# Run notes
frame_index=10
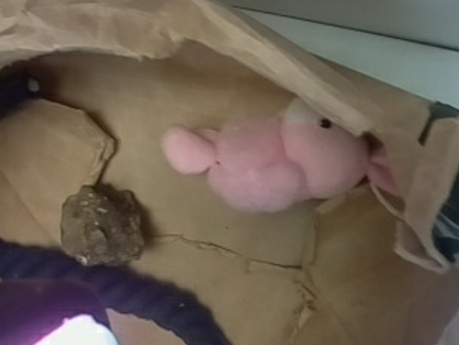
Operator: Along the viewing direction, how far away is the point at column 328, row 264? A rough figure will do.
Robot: approximately 21 centimetres
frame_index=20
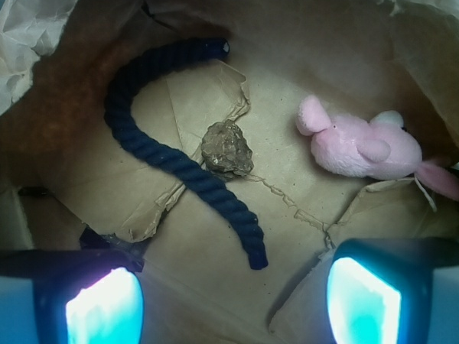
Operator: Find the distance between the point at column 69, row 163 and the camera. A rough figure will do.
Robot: approximately 19 centimetres
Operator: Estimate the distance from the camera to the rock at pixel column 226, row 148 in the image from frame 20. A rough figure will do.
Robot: approximately 16 centimetres
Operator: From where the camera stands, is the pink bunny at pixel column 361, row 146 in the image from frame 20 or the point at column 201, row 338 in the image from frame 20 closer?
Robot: the pink bunny at pixel column 361, row 146 in the image from frame 20
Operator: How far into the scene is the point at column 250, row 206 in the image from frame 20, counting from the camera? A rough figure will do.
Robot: approximately 17 centimetres
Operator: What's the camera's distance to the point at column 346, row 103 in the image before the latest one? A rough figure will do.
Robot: approximately 11 centimetres
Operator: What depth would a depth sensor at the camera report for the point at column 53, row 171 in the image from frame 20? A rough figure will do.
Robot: approximately 19 centimetres
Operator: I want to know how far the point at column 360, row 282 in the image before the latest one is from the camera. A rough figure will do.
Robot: approximately 21 centimetres
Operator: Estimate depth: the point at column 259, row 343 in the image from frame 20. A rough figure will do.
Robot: approximately 17 centimetres
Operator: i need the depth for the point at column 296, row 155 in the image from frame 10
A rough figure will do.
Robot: approximately 18 centimetres
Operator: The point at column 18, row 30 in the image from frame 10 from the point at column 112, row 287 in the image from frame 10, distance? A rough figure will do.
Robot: approximately 14 centimetres
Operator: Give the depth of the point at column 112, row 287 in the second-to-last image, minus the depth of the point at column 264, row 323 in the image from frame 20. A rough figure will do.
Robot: 6 centimetres
